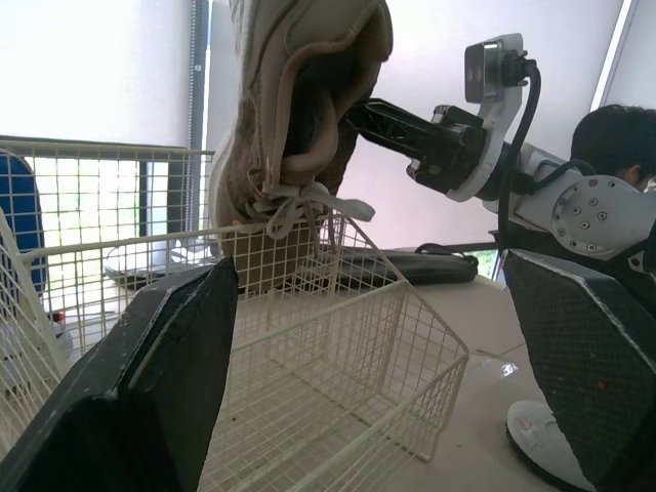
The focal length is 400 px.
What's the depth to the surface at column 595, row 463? 69 millimetres from the camera.
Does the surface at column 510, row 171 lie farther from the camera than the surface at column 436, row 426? No.
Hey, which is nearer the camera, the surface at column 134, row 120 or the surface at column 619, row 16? The surface at column 134, row 120 is in front.
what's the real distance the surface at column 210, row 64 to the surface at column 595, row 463 My estimate is 808 millimetres.
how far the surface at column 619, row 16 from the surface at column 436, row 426 About 1233 millimetres, straight-line.
